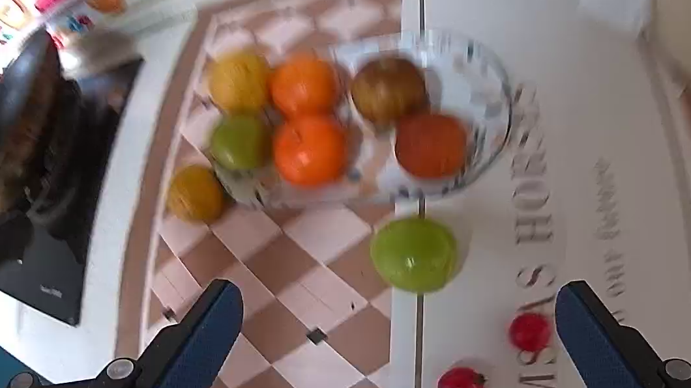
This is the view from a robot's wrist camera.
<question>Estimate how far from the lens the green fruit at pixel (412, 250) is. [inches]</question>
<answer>About 10.5 inches from the camera.</answer>
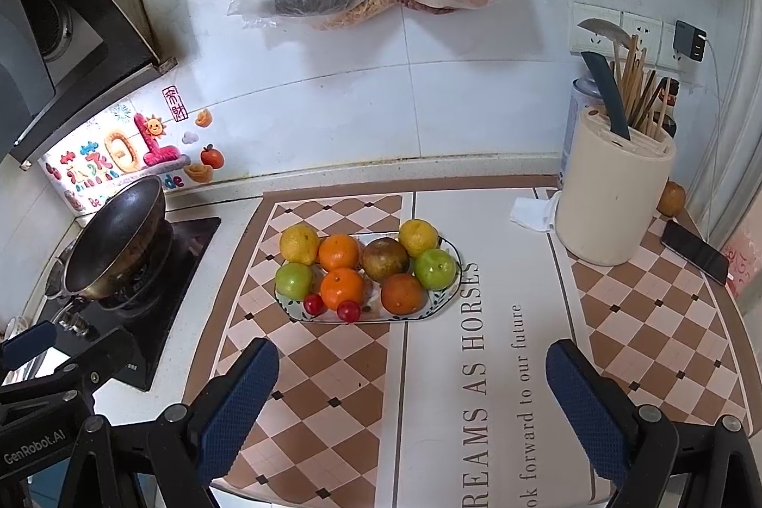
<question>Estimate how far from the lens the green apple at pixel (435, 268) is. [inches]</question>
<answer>About 17.0 inches from the camera.</answer>
